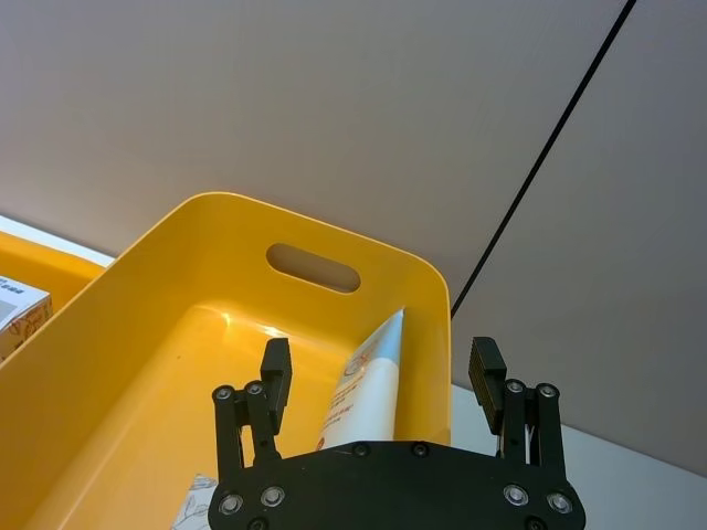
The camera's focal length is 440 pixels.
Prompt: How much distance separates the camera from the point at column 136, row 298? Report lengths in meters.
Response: 0.285 meters.

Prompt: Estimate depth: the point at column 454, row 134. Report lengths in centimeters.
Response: 27.6 centimeters.

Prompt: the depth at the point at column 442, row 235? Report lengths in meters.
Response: 0.322 meters.

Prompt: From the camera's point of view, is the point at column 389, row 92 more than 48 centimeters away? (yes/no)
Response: No.

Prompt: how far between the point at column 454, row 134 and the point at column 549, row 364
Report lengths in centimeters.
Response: 21.7 centimeters.

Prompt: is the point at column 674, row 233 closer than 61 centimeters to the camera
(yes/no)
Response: Yes.

